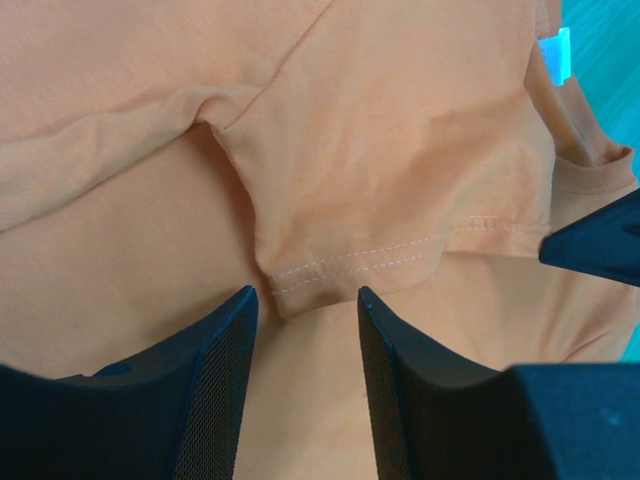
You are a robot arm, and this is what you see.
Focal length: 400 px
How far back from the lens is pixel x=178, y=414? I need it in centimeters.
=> roughly 6.8 cm
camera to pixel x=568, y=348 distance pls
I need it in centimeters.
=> roughly 26.8 cm
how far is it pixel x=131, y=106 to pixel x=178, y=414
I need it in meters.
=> roughly 0.106 m
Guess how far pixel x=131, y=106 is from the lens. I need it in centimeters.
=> roughly 13.3 cm
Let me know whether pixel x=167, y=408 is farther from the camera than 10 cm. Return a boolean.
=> false
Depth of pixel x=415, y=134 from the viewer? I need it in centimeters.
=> roughly 18.7 cm
